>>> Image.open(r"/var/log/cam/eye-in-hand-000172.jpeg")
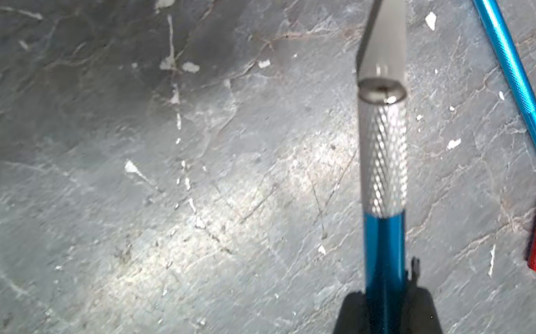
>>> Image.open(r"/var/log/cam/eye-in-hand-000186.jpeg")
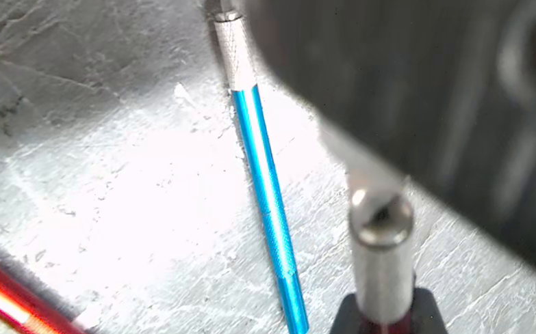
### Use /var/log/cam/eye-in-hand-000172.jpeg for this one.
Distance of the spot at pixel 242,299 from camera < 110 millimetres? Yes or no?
no

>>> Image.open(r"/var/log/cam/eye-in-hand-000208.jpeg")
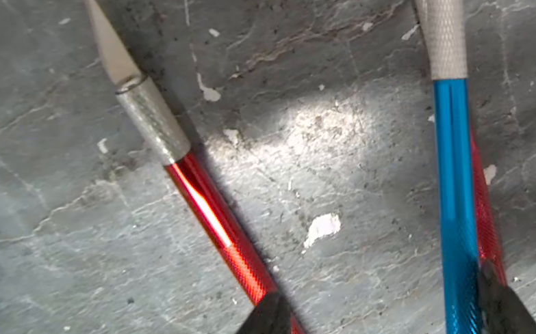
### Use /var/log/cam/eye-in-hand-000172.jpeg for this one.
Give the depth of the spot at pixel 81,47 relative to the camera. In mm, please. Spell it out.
one hundred thirty-five millimetres

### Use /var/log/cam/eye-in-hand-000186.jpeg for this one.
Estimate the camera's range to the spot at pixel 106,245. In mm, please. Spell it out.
one hundred forty-nine millimetres

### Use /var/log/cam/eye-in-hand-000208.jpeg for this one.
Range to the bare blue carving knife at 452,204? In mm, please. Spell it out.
one hundred millimetres

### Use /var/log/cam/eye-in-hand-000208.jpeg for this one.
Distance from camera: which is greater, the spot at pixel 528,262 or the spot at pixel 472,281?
the spot at pixel 528,262

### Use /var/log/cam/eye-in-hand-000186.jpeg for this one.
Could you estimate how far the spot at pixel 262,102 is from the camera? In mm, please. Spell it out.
one hundred forty-three millimetres

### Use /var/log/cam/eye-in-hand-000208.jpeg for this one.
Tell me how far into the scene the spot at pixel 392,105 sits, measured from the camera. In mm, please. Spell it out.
one hundred twenty millimetres

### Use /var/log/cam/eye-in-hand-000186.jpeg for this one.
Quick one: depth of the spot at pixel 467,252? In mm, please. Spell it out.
two hundred twenty millimetres

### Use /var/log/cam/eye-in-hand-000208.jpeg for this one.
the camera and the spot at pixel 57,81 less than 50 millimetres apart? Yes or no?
no

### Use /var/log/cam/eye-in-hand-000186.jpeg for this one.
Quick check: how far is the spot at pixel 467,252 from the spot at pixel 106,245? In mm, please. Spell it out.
one hundred fifty-eight millimetres

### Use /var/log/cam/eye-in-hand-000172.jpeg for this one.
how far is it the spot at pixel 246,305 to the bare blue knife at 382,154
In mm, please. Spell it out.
one hundred fourteen millimetres

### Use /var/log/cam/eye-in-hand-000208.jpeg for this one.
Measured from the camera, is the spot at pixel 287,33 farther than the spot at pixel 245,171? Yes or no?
no

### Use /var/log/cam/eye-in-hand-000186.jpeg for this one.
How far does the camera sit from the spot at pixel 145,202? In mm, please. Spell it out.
one hundred forty-eight millimetres

